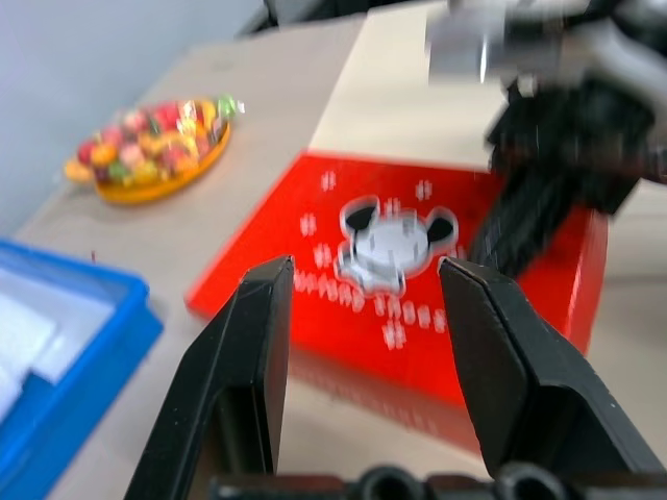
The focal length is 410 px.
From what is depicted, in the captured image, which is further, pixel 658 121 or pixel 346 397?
pixel 346 397

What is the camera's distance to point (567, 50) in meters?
0.139

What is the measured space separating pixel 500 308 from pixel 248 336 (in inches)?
1.73

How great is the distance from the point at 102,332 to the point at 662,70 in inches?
13.28

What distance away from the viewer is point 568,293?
180 millimetres

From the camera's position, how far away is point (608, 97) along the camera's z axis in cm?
14.3

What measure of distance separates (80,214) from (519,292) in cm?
54.9

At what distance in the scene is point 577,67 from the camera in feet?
0.464

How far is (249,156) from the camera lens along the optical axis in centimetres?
48.5

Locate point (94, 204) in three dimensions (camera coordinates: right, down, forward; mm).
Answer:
(-293, -56, 504)

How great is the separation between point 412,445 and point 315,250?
0.126m

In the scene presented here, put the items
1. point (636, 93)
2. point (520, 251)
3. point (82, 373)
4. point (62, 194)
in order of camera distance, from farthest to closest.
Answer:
1. point (62, 194)
2. point (82, 373)
3. point (520, 251)
4. point (636, 93)

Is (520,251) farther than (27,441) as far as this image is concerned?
No

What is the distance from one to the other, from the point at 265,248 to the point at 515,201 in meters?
0.151

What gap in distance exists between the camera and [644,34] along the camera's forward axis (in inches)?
5.21

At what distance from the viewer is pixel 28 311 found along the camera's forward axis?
0.369 m

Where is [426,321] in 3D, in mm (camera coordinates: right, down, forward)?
(44, 33, 191)

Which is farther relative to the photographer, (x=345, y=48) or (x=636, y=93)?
(x=345, y=48)

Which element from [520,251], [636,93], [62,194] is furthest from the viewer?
[62,194]

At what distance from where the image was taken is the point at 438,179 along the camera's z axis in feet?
0.829

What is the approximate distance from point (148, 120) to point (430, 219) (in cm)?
39.6

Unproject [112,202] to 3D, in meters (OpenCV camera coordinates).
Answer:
(-0.265, -0.058, 0.493)

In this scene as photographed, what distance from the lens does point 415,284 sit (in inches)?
8.17
